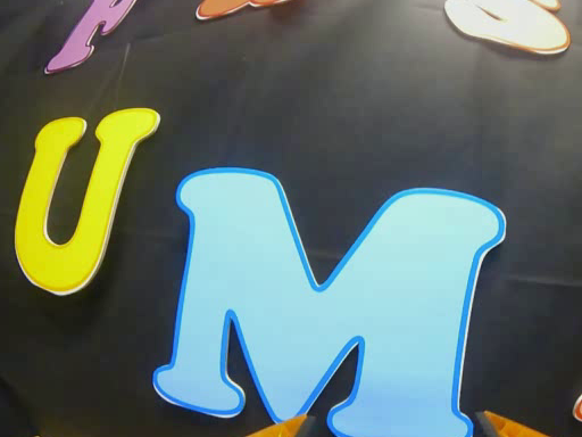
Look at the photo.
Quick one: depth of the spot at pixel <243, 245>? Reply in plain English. The range from the camera to the spot at pixel <243, 245> is 36 cm.
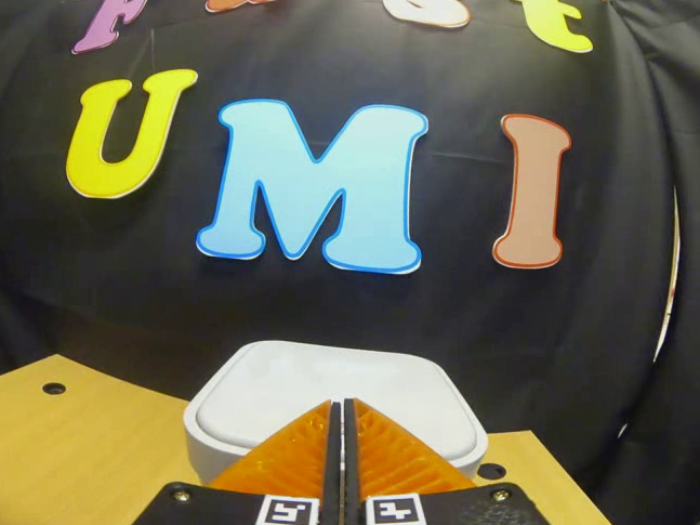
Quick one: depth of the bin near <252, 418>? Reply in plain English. The range from the camera to the bin near <252, 418> is 19 cm.
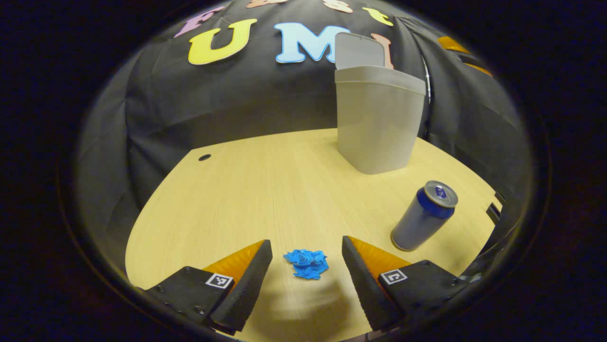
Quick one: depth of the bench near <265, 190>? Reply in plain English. The range from the camera to the bench near <265, 190> is 34 cm.
